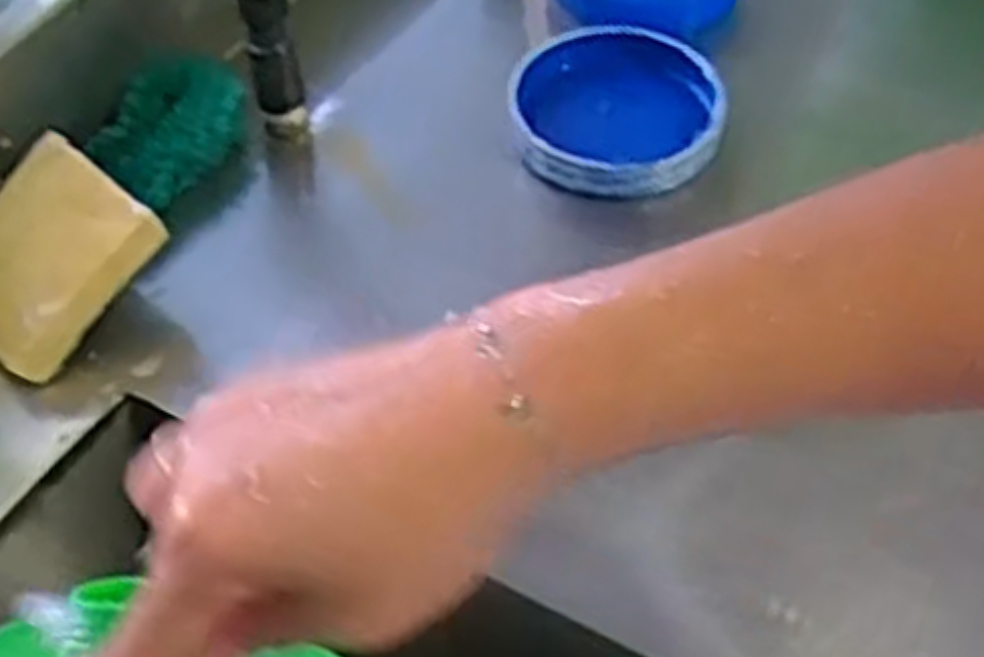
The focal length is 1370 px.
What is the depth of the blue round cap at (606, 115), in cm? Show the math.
Endpoints: (510, 114), (726, 114)
True span ≈ 12.2 cm
Span in the image = 726 − 510 = 216 px
Distance from the camera = focal length × true span / span in the image = 1370 × 12.2 / 216 = 77.4 cm
